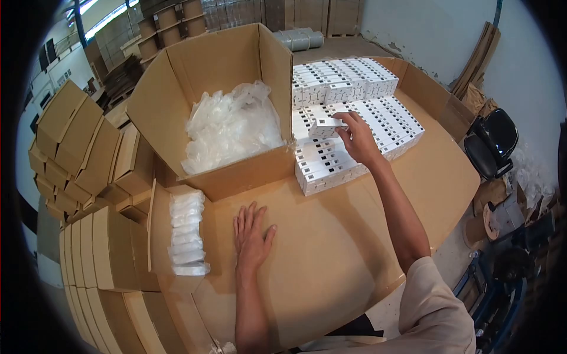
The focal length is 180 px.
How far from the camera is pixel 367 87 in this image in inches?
23.73

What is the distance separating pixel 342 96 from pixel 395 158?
0.953ft

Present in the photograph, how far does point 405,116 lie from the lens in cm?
60.5

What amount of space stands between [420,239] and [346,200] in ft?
0.810

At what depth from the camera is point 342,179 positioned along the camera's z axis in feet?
1.679

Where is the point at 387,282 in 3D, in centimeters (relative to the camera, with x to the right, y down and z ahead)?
(24.9, 31.8, 36.7)

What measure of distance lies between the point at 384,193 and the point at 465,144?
1.613 m

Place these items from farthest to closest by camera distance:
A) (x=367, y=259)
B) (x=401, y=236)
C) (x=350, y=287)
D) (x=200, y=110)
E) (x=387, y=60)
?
1. (x=387, y=60)
2. (x=200, y=110)
3. (x=367, y=259)
4. (x=350, y=287)
5. (x=401, y=236)

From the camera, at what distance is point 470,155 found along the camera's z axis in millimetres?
1044

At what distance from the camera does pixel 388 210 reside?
1.135 ft

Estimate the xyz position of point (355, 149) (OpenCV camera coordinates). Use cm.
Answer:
(12.9, -3.4, 37.4)

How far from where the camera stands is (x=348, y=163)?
1.575ft

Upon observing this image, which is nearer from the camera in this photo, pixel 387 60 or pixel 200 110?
pixel 200 110

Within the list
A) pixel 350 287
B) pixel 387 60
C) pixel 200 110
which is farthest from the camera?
pixel 387 60

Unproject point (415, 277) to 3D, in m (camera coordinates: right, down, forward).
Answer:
(0.222, 0.209, 0.233)

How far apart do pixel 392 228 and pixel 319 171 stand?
0.229 metres

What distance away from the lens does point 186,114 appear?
1.521ft

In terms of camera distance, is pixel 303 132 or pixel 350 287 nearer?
pixel 350 287

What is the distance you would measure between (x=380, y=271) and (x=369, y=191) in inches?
9.61

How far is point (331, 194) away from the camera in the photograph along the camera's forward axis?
0.512 m

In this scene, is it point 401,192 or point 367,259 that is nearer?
point 401,192

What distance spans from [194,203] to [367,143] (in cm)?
41.6

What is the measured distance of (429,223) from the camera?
0.446 metres
